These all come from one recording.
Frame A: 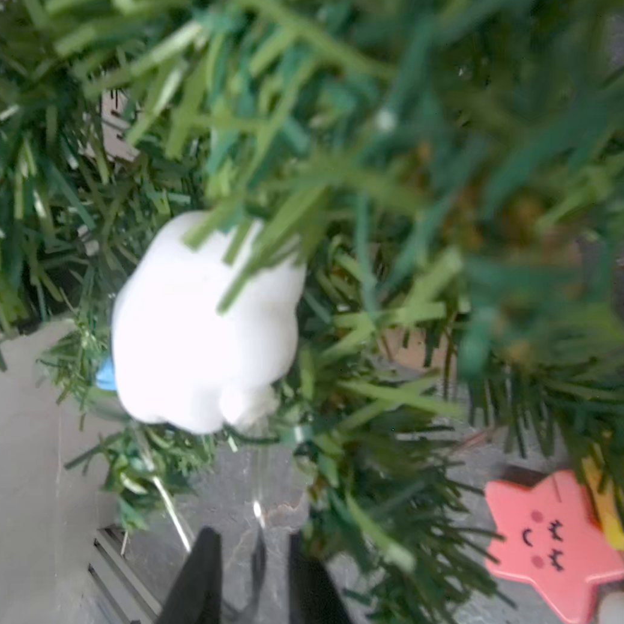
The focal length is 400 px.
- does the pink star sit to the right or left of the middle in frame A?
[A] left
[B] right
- B
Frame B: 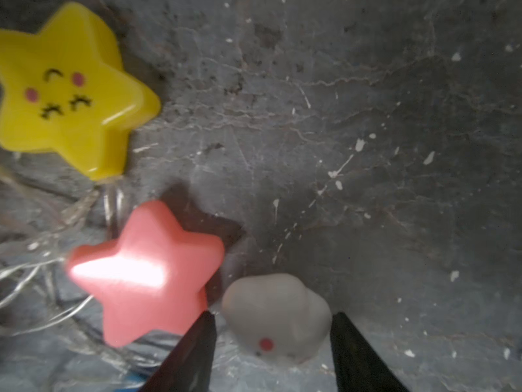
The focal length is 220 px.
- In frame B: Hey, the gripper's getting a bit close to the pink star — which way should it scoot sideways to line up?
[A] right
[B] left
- B
